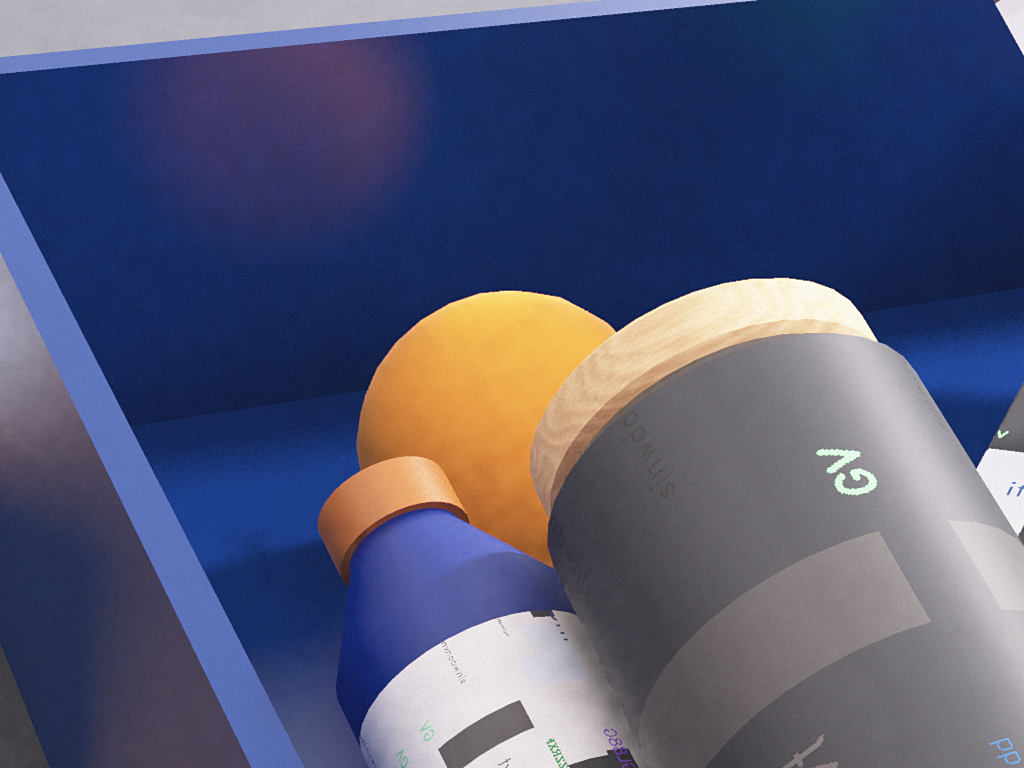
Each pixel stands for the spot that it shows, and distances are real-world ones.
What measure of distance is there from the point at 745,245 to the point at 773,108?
4.8 centimetres

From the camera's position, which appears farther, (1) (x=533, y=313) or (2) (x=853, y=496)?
(1) (x=533, y=313)

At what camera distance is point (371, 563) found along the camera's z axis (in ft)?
1.699

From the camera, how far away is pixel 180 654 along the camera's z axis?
472mm

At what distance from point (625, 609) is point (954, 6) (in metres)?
0.354

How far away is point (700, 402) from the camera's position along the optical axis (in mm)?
459

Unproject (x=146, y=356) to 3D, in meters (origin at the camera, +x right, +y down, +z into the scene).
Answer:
(-0.103, -0.008, 0.706)

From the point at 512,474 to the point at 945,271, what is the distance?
0.252 meters

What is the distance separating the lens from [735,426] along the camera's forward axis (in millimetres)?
454

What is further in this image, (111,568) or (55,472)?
(55,472)

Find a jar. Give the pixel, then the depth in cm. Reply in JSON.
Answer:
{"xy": [782, 542], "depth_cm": 43.8}

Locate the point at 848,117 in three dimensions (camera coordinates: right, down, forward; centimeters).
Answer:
(10.2, -8.1, 76.2)

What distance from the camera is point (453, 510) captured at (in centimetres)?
53.3

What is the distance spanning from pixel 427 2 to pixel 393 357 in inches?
78.75

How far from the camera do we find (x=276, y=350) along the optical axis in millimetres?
723

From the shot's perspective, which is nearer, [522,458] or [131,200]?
[522,458]

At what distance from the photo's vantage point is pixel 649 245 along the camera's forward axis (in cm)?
75.9

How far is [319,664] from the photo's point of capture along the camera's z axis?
2.104 feet
